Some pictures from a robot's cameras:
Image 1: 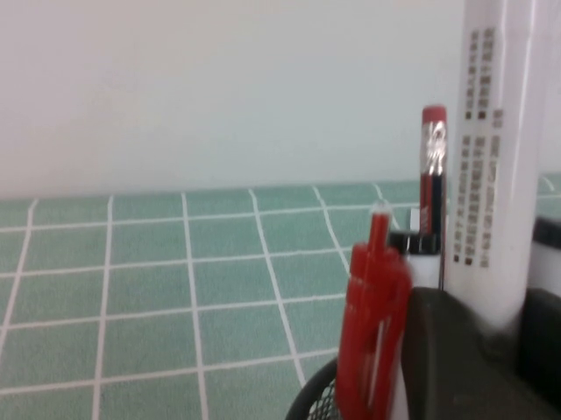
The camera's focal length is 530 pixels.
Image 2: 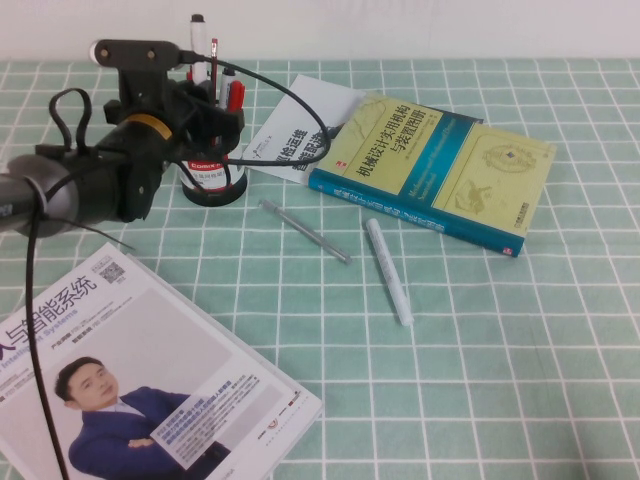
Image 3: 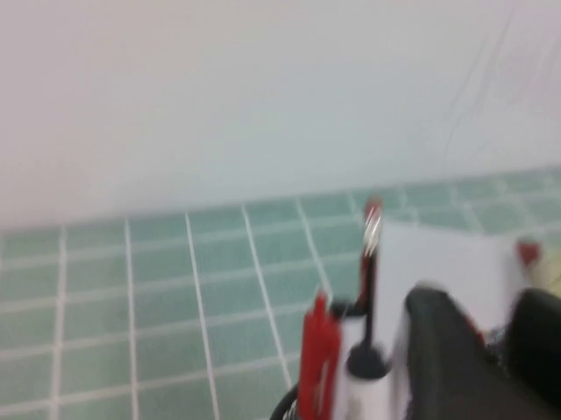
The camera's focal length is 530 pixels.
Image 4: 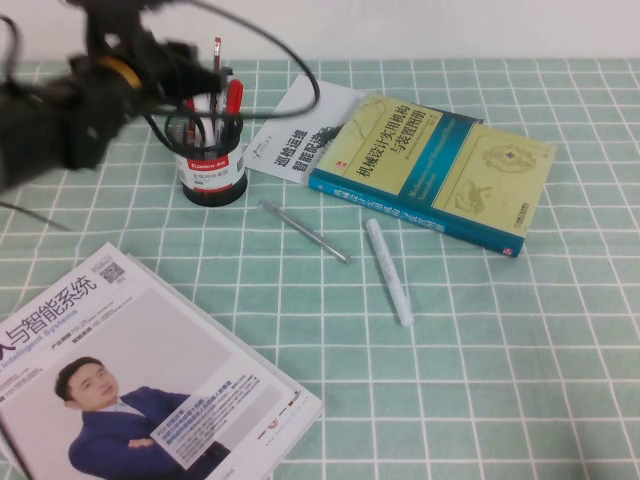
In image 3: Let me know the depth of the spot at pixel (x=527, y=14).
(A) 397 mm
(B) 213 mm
A
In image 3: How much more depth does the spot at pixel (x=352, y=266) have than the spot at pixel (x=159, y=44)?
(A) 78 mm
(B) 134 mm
A
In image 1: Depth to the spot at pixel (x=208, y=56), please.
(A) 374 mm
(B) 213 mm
A
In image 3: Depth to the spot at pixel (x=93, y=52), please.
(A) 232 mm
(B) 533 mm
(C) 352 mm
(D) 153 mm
C
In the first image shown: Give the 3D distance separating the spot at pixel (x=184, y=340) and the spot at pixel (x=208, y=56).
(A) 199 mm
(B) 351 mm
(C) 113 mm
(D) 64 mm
A
